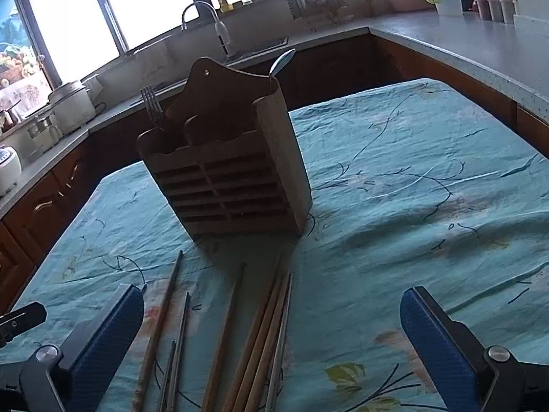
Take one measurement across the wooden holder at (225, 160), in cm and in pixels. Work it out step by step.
Physical size ≈ 18.6 cm
Edge pixels: (192, 66), (244, 232)
Size in the image = √((244 − 192)² + (232 − 66)²) = 174 px
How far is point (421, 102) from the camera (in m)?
0.469
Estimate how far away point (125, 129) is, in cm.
140.4
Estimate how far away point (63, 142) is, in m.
1.480
